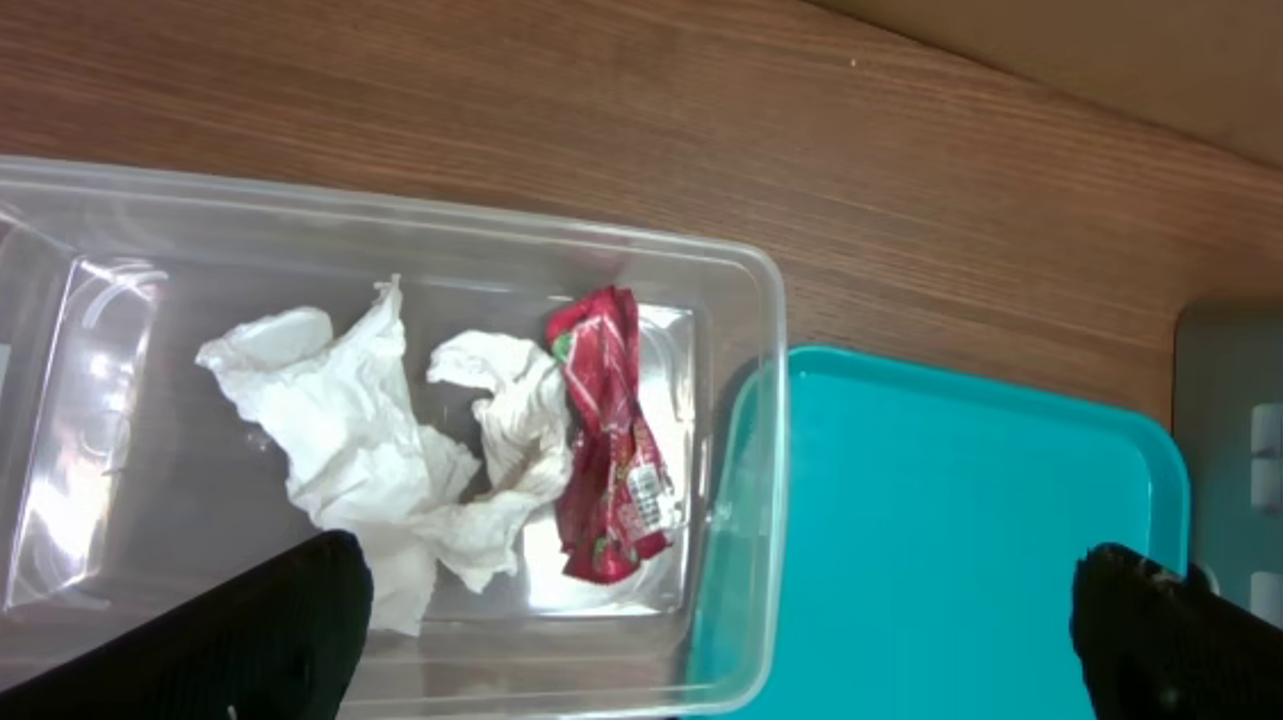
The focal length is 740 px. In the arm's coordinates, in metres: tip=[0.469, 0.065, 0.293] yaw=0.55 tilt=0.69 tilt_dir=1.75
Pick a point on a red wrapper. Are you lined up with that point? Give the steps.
Red wrapper: at (614, 502)
Going straight down, the gripper lands at: (563, 478)
Offset right in the picture ≈ 0.024 m
Offset up in the picture ≈ -0.011 m
Picture right, in the arm's axes = (cos(yaw), sin(yaw)) = (cos(0.55), sin(0.55)) = (0.853, 0.523)
Picture up, in the arm's axes = (-sin(yaw), cos(yaw)) = (-0.523, 0.853)
Move = offset right · picture right + offset up · picture up = 0.024 · (0.853, 0.523) + (-0.011) · (-0.523, 0.853) = (0.026, 0.003) m
New position = tip + move = (0.469, 0.065) + (0.026, 0.003) = (0.495, 0.068) m
Length of the move = √(0.026² + 0.003²) = 0.026 m
Lined up (within 0.02 m)? 0.026 ≥ 0.02, so no
